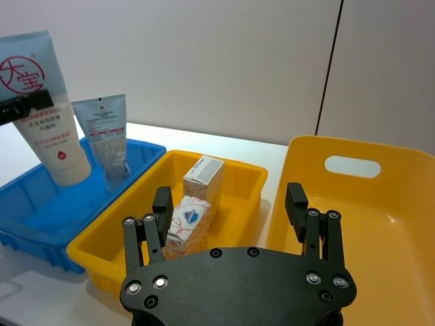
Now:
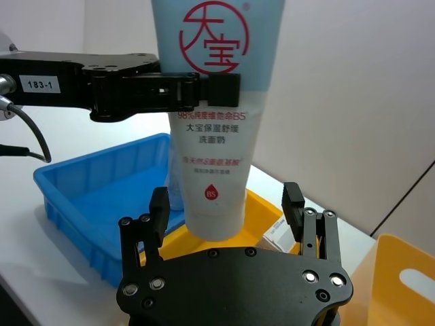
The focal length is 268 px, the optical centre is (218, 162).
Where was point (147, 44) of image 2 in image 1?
hidden
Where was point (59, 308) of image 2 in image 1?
[33, 306]
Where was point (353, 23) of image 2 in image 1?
out of view
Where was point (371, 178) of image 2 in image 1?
[287, 100]
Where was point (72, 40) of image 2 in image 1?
out of view
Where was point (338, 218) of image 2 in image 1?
[279, 146]
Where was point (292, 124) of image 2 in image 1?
[205, 82]
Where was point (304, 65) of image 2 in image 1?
[189, 24]
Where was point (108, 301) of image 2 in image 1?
[77, 284]
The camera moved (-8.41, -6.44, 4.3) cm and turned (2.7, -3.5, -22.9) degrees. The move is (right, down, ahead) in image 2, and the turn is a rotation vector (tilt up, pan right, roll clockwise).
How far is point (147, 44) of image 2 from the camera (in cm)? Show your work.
Same point in image 1: hidden, so can't triangulate
Depth ≈ 69.8 cm
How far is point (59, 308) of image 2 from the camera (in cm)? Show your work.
Same point in image 1: (33, 306)
Lens distortion: small
Without the rotation = (33, 306) rotated by (-2.7, 3.5, 22.9) degrees = (11, 236)
Parallax in y = 236 − 308 = -72 px
Pixels from centre = 236 − 162 = 74 px
Depth = (focal length × move down − pixels from centre × move ahead) / parallax = (268 × (-6.44) − 74 × 4.3) / (-72) = (-1725.92 − 318.2) / (-72) = -2044.12 / (-72) = 28.4 cm
